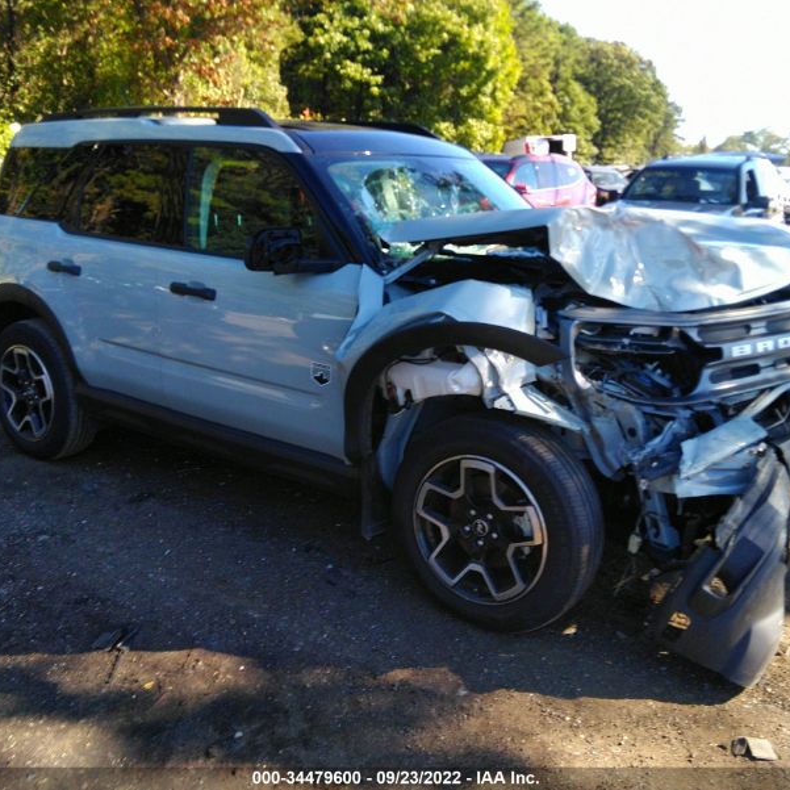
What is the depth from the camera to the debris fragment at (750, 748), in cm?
274.8
